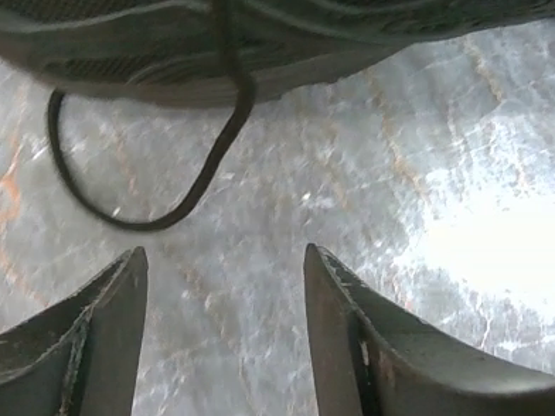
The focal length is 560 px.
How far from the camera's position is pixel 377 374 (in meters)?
0.08

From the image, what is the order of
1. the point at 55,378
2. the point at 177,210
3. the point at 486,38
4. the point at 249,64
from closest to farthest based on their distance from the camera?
1. the point at 55,378
2. the point at 249,64
3. the point at 486,38
4. the point at 177,210

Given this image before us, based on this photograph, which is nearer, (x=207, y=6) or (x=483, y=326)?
(x=207, y=6)

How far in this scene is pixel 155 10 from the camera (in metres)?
0.12

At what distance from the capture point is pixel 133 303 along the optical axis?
12.6cm

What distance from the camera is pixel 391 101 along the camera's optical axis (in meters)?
0.18

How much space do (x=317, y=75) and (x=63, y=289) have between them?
0.13m

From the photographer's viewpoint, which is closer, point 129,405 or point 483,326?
point 129,405

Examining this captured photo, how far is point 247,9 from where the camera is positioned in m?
0.11

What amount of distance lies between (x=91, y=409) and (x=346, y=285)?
2.20 inches

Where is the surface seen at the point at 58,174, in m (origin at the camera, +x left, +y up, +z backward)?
(0.082, 0.013, -0.203)

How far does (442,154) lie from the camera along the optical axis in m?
0.18

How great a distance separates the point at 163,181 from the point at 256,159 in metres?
0.04

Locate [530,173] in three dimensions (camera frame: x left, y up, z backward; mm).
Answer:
(-78, 11, -177)

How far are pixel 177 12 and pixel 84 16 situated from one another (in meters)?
0.03

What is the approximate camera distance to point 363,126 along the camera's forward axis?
18.3cm

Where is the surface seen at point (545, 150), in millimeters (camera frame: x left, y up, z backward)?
(-82, 18, -175)

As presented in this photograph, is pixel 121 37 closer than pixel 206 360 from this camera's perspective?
Yes

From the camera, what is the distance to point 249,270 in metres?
0.20

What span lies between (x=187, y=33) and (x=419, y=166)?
0.09m

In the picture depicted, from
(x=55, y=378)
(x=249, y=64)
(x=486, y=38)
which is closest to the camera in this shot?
(x=55, y=378)

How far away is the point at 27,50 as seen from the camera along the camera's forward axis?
0.463 feet

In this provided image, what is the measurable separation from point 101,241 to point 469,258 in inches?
5.07
